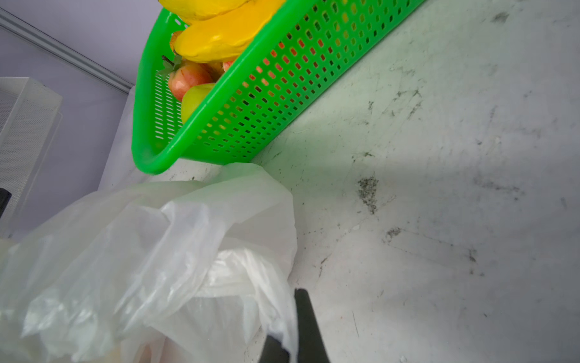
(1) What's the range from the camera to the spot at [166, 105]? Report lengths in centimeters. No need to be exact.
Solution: 26 cm
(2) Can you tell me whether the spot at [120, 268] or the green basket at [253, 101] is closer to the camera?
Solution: the spot at [120, 268]
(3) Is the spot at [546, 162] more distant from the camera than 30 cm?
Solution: no
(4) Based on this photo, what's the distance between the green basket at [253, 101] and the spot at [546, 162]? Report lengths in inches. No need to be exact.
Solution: 7 in
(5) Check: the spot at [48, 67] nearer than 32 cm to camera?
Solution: no
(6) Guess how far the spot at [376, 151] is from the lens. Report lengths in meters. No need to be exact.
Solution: 0.17 m
